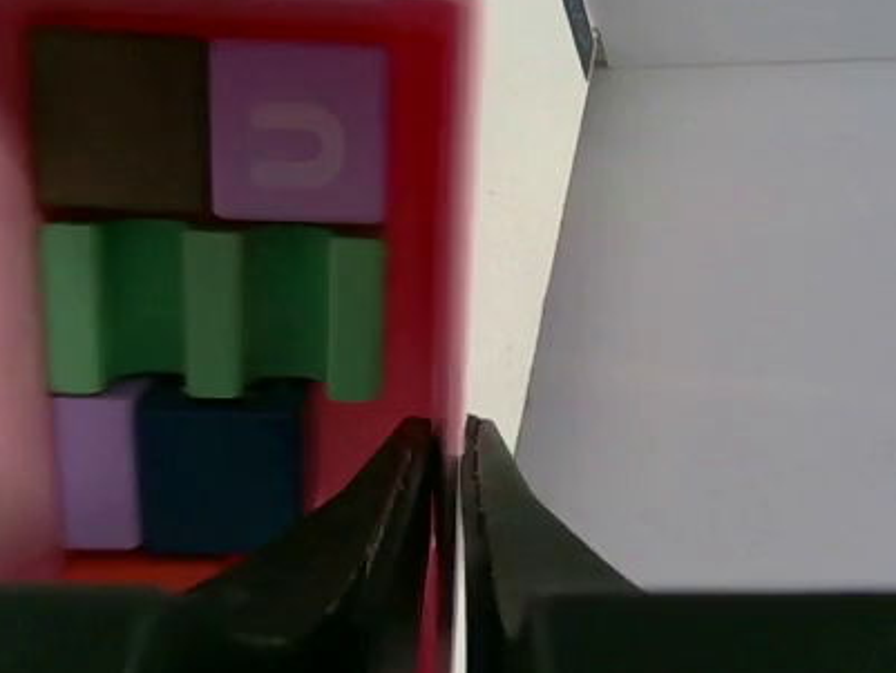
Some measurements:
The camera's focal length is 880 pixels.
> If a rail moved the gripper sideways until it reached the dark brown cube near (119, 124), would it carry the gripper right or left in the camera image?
left
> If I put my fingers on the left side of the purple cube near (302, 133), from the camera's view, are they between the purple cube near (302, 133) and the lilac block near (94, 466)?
yes
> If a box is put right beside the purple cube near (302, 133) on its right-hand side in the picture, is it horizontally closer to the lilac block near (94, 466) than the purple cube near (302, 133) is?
no
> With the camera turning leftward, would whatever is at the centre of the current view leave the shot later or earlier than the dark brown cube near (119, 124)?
earlier
